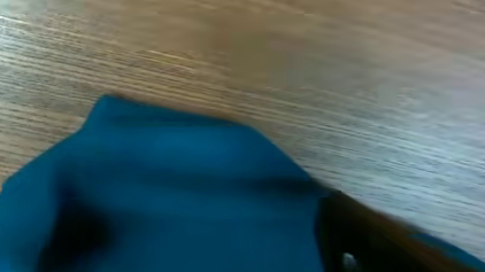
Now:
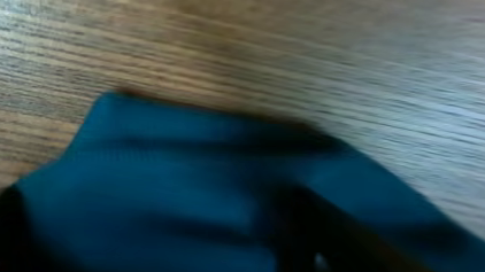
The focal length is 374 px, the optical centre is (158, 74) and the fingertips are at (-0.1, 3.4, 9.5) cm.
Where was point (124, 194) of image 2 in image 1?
[114, 161]
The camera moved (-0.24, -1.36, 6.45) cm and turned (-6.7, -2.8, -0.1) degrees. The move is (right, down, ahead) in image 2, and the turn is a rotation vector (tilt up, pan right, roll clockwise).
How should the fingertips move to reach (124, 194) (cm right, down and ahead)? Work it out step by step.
In image 1: (114, 161)
Lens distortion: small
Corrected for the turn = (114, 161) rotated by (6.7, 2.8, 0.1) degrees = (133, 116)
Shift in y = 116 - 194 = -78 px
Pixels from centre = 116 - 74 = 42 px
Depth = (focal length × move down - pixels from centre × move ahead) / shift = (374 × (-1.36) - 42 × 6.45) / (-78) = (-508.64 - 270.9) / (-78) = -779.54 / (-78) = 10.0 cm
Right of the camera = (x - centre x) × depth / focal length = (124 - 158) × 10.0 / 374 = -0.9 cm
Down from the camera = (y - centre y) × depth / focal length = (194 - 74) × 10.0 / 374 = 3.2 cm
Offset = (right, down, depth) - fingertips = (-0.9, 3.2, 10.0) - (-0.1, 3.4, 9.5) = (-0.8, -0.2, 0.5) cm
Would closing now pinch that exact spot? yes
